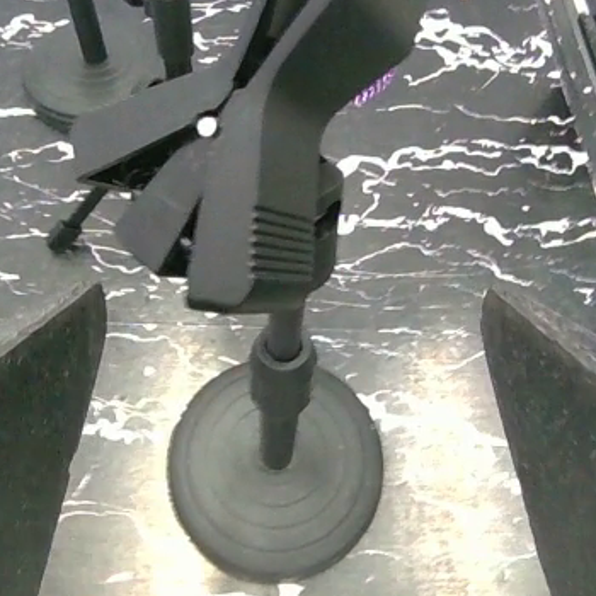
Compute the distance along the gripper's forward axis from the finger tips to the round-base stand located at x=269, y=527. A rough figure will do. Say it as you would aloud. one centimetre
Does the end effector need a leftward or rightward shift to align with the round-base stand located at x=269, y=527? left
